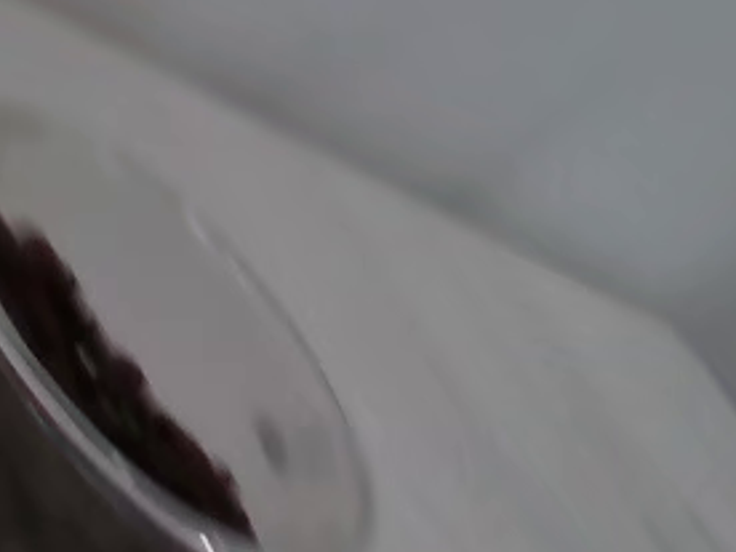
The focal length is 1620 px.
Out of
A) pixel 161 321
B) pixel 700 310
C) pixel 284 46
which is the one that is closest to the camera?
pixel 161 321

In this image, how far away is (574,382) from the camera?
693 millimetres

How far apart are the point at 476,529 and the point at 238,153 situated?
0.505 feet

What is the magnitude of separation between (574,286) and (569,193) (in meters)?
0.072

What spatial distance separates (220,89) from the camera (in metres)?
0.587

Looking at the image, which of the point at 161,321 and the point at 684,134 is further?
the point at 684,134

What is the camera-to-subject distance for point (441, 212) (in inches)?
27.78

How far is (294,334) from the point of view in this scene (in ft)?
1.622

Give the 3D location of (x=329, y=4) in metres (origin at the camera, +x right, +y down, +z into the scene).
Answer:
(-0.014, -0.098, 0.579)

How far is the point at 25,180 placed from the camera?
413mm

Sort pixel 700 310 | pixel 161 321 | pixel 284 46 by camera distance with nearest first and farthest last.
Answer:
pixel 161 321 < pixel 284 46 < pixel 700 310

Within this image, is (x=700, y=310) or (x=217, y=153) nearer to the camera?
(x=217, y=153)

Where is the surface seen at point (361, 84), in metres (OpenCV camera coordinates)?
(-0.003, -0.074, 0.620)

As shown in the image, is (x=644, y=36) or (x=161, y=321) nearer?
(x=161, y=321)

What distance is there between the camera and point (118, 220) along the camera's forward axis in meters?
0.443

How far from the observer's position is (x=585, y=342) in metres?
0.748

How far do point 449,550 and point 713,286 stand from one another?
1.430ft

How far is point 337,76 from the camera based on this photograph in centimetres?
61.0

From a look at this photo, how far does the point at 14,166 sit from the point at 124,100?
0.105 metres

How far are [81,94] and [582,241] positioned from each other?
35.2 centimetres

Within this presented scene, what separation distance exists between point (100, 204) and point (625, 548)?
0.259m

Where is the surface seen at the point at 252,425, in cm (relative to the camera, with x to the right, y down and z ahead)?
(-3.1, 4.0, 43.6)

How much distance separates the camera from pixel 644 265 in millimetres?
827
